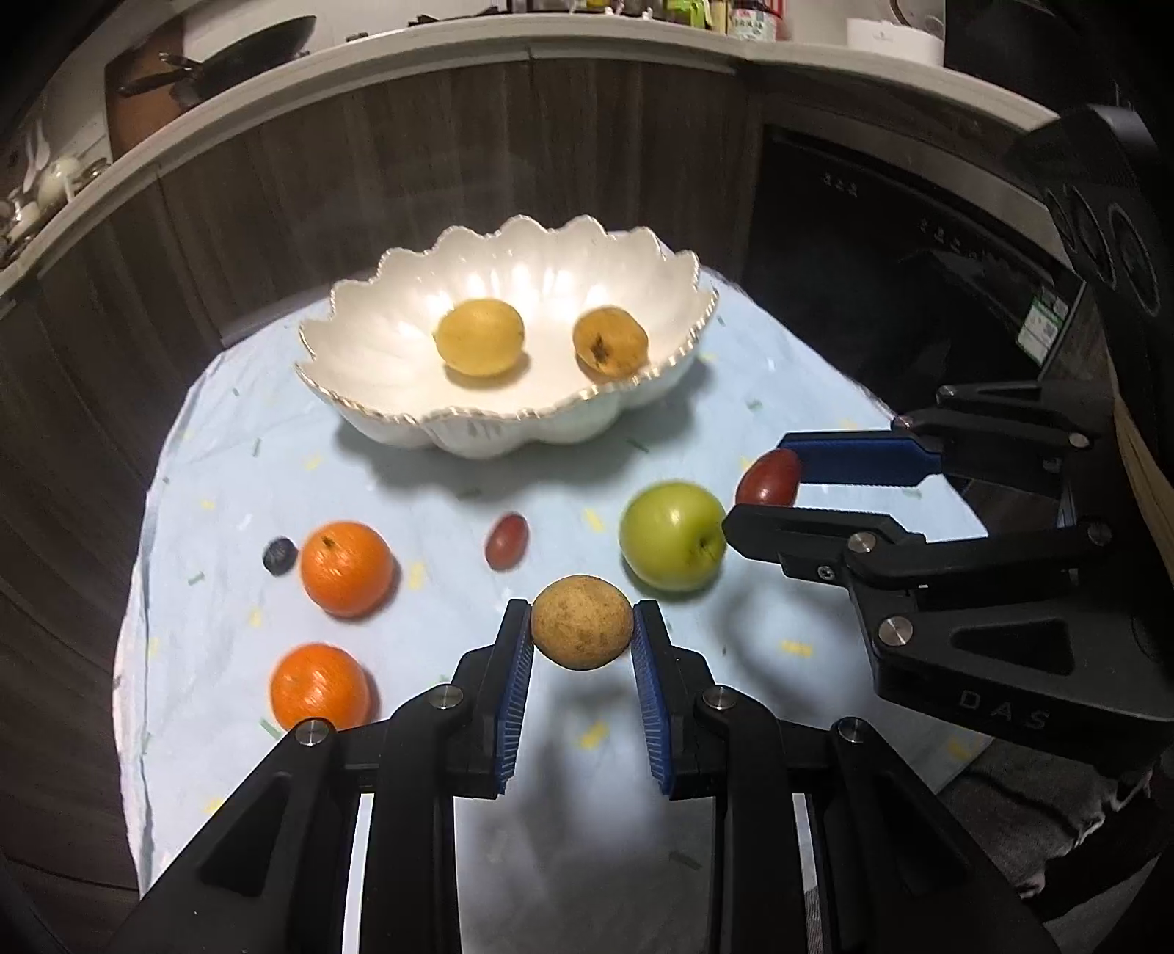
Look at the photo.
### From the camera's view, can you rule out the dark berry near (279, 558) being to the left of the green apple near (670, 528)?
No.

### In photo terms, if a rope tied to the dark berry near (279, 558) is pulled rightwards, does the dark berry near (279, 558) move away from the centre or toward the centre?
Toward the centre.

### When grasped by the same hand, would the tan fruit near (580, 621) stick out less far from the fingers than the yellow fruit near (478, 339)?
Yes.

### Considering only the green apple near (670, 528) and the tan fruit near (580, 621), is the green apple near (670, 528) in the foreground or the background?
The background.

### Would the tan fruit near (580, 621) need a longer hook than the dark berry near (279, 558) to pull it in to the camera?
No.

